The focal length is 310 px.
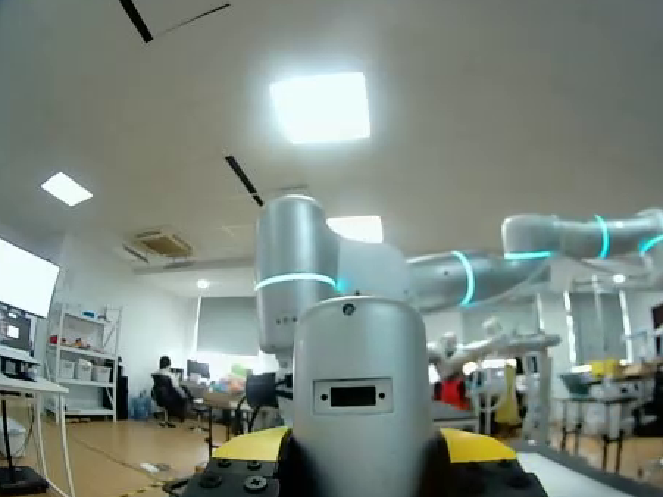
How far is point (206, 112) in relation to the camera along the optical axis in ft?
6.630

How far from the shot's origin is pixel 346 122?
2.048 meters

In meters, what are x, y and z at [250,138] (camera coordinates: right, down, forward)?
(-0.650, -0.879, 2.319)

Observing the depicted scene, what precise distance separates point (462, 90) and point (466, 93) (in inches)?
1.59

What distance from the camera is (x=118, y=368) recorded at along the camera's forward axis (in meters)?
3.838

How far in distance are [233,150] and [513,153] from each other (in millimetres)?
2303

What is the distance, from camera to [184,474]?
6.432ft

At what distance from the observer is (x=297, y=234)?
1.207 ft

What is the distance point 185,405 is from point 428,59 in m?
5.223

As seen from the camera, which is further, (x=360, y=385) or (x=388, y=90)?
(x=388, y=90)

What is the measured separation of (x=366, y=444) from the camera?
73 mm

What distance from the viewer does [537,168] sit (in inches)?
89.77

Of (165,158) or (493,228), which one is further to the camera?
(493,228)

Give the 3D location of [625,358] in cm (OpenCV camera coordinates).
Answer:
(448.5, 148.8, 294.9)

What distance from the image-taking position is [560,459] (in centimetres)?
40.2

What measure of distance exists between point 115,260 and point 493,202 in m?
5.464

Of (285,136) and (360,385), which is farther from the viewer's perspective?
(285,136)
